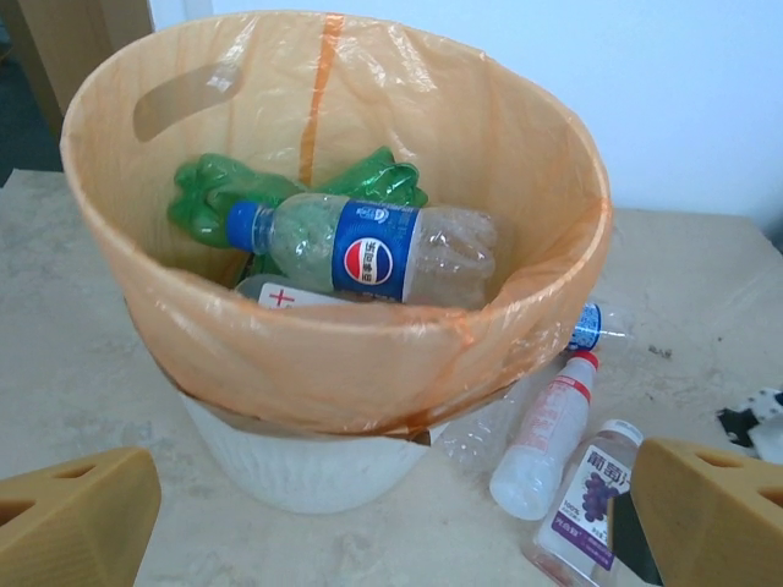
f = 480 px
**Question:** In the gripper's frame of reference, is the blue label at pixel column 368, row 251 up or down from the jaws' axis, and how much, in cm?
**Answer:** 2.3 centimeters down

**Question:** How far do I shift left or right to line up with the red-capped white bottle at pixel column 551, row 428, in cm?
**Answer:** 14.3 centimeters to the right

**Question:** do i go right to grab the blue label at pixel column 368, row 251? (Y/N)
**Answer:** N

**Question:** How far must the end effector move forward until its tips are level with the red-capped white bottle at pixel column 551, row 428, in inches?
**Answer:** About 10.1 inches

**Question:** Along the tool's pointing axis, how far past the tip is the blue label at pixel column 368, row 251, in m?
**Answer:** About 0.173 meters

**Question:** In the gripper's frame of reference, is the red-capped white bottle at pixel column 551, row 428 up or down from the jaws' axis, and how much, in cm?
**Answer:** 22.3 centimeters down

